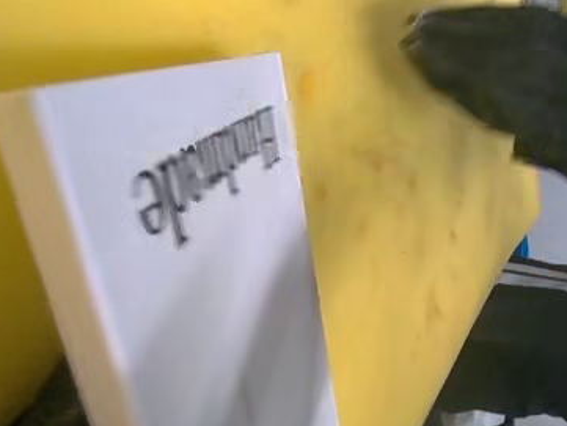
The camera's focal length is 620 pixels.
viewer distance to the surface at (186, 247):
6 cm.
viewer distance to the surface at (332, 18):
13 cm.
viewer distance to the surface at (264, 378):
8 cm.
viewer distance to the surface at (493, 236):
28 cm.
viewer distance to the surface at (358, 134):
15 cm.
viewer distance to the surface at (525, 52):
15 cm.
